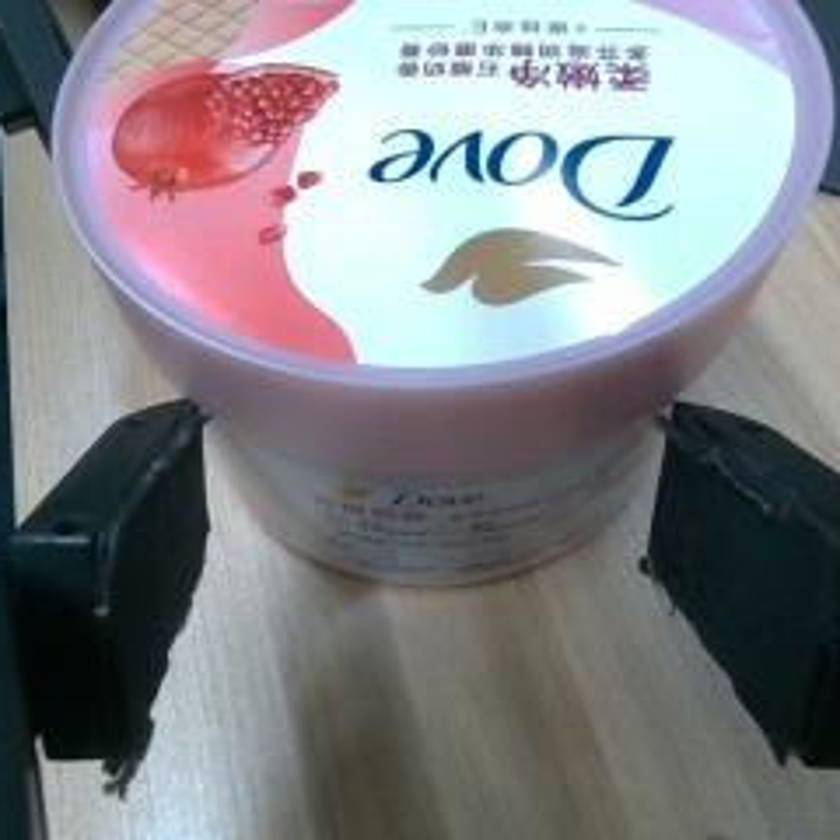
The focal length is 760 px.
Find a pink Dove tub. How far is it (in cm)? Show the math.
Position in the image: (435, 211)
Edge pixels: (113, 292), (754, 292)
Span in pixels = 754 - 113 = 641 px
Actual span: about 6.1 cm
Depth = focal length * actual span / span in pixels = 760 * 6.1 / 641 = 7.2 cm
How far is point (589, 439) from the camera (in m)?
0.078
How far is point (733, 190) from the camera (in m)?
0.073
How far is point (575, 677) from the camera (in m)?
0.125
